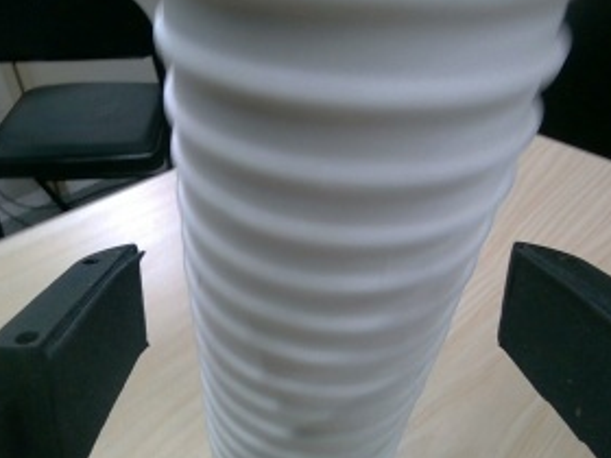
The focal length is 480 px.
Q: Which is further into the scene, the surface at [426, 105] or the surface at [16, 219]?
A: the surface at [16, 219]
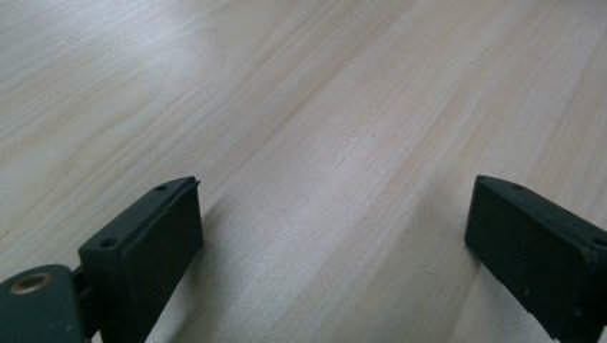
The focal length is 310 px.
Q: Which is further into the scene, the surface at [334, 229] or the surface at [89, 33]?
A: the surface at [89, 33]
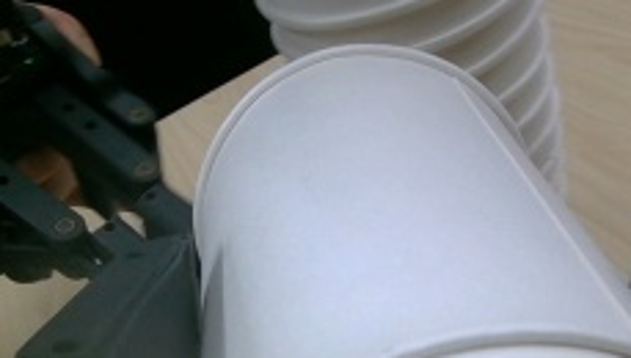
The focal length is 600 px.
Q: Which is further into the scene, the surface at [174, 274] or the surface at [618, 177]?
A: the surface at [618, 177]
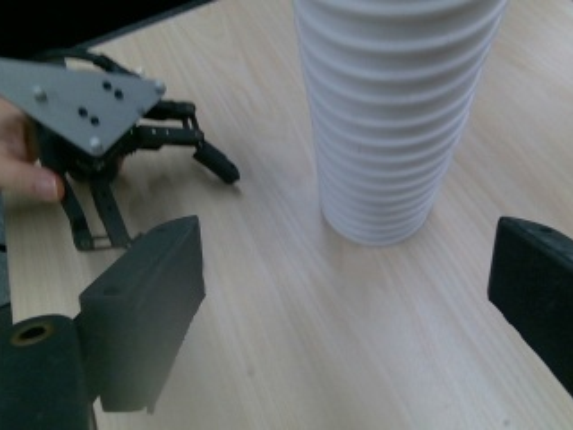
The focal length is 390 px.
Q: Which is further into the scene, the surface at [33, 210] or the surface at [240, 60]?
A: the surface at [240, 60]
